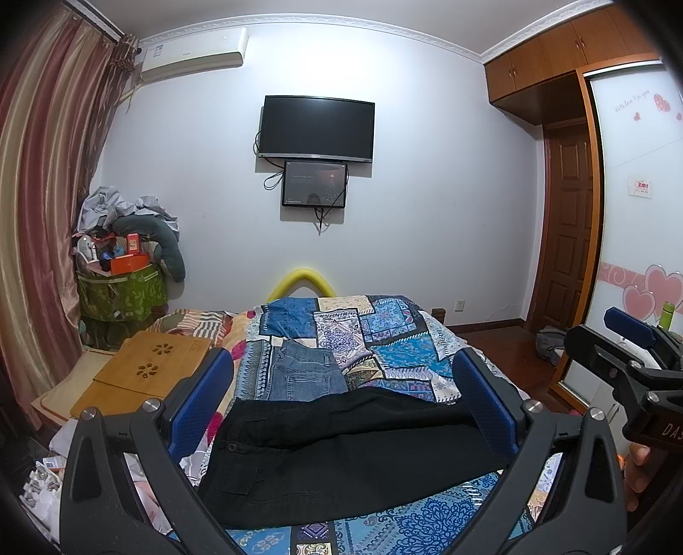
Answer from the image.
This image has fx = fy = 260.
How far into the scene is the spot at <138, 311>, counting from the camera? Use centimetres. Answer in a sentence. The distance between the lens and the spot at <138, 311> is 118 cm.
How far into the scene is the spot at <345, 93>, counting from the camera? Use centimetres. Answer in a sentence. The distance between the lens and the spot at <345, 93> is 149 cm.
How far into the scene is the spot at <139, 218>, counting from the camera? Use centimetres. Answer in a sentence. The distance between the lens and the spot at <139, 218> is 125 cm.
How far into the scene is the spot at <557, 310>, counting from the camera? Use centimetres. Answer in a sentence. The distance between the lens and the spot at <557, 310> is 174 cm.
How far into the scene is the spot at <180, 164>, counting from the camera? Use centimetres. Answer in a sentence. The distance between the lens and the spot at <180, 164> is 142 cm.
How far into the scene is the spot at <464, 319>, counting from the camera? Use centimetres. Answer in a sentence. The distance between the lens and the spot at <464, 319> is 211 cm.
